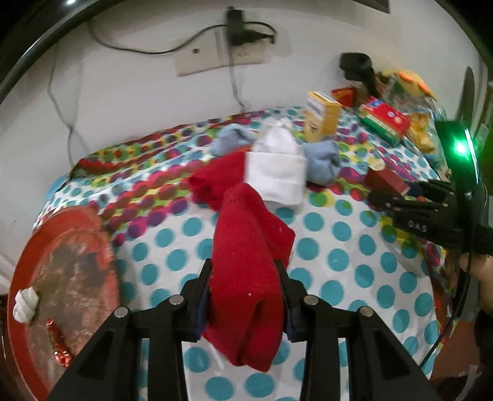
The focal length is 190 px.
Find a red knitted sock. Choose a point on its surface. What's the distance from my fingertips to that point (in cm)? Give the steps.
Where the fingertips would meet: pixel (242, 262), depth ≈ 13.1 cm
Red knitted sock: pixel (245, 324), depth ≈ 7.1 cm
Forward = object depth - fingertip depth = 7.1 - 13.1 = -6.0 cm
Right of the fingertips ≈ 0.1 cm
Down from the fingertips ≈ 1.4 cm
Straight-line distance = √(forward² + right² + down²) = √((-6.0)² + 0.1² + 1.4²) = 6.2 cm
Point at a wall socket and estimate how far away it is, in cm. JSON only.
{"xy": [206, 53], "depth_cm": 24.6}
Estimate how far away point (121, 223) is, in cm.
21.8
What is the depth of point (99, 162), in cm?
29.4
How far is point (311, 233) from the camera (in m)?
0.19
